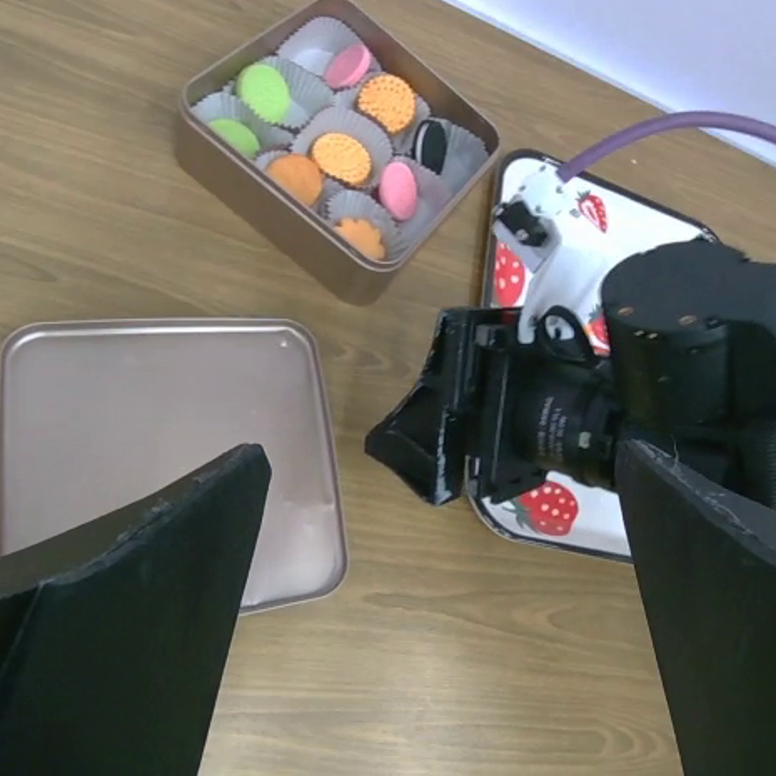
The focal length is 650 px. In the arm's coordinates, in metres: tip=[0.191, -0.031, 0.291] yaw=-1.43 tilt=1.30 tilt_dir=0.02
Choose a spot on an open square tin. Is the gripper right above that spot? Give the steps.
Open square tin: at (267, 217)
Going straight down, the gripper lands at: (261, 580)
Offset right in the image ≈ -0.024 m
Offset up in the image ≈ 0.240 m
Image right, in the arm's axes = (cos(yaw), sin(yaw)) = (cos(-1.43), sin(-1.43)) = (0.140, -0.990)
Image up, in the arm's axes = (-sin(yaw), cos(yaw)) = (0.990, 0.140)
Move = offset right × image right + offset up × image up = -0.024 × (0.140, -0.990) + 0.240 × (0.990, 0.140) = (0.234, 0.057) m
New position = tip + move = (0.191, -0.031) + (0.234, 0.057) = (0.425, 0.026) m
Distance to move = √(0.234² + 0.057²) = 0.241 m
Lined up (within 0.02 m)? 0.241 ≥ 0.02, so no
